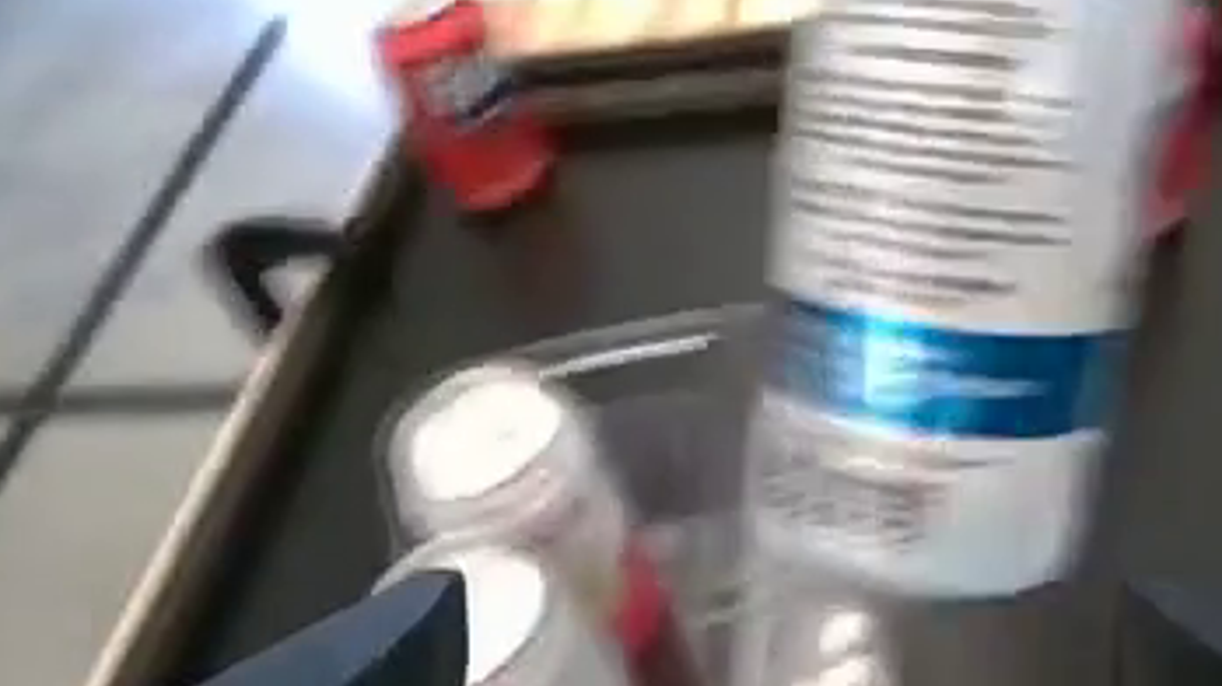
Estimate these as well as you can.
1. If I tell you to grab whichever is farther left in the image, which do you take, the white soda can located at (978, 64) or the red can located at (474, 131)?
the red can
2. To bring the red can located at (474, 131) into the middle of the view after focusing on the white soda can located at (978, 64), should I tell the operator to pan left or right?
left
